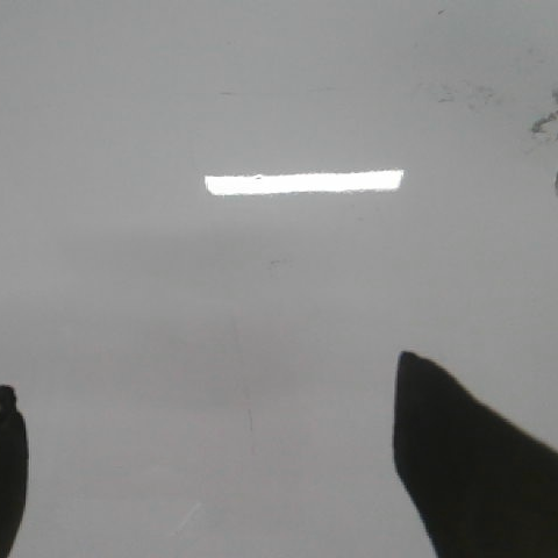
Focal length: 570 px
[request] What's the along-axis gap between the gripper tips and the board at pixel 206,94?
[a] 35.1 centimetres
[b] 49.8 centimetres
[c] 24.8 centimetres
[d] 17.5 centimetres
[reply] c
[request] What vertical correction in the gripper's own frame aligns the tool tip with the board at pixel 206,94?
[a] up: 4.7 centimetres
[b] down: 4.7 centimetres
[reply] a
